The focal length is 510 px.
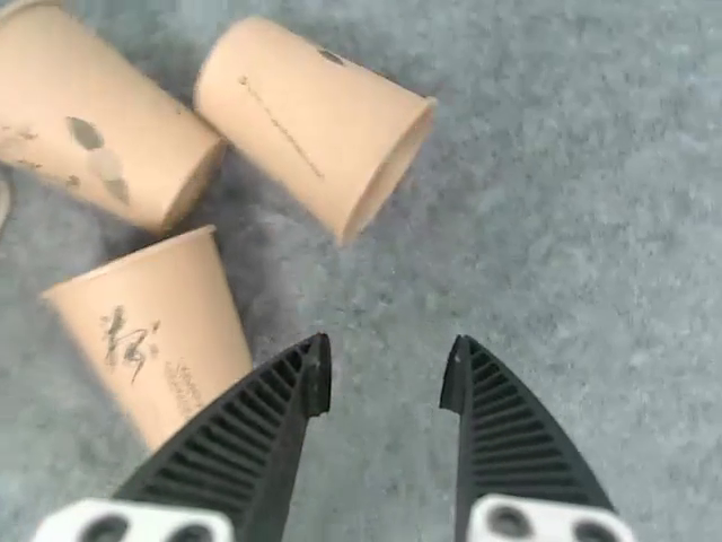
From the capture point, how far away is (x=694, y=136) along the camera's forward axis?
0.27 meters

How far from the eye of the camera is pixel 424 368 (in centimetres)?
26.6

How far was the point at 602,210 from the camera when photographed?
268 mm

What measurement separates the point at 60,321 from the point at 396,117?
0.644ft

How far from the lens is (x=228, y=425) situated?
9.6 cm

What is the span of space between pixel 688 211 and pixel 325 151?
0.20 meters

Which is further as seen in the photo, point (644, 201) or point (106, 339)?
point (644, 201)

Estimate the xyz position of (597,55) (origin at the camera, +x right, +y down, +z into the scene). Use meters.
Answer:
(0.117, -0.112, 0.265)

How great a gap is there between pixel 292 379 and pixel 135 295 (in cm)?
11.0

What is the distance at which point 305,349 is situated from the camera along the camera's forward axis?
125 millimetres

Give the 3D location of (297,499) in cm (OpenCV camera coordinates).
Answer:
(-3.9, 11.8, 26.5)

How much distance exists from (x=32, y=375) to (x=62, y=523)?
0.745ft

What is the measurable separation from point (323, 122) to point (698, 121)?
205 millimetres

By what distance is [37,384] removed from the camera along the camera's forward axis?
0.840 ft

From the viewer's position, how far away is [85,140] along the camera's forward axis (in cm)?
19.9

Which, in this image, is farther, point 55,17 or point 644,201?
point 644,201

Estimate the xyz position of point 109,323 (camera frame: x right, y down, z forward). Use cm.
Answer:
(-10.0, 2.0, 19.5)

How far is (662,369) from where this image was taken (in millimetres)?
272

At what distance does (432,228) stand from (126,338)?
15.0 cm

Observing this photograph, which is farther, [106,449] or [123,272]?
[106,449]

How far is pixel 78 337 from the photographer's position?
20.4 centimetres
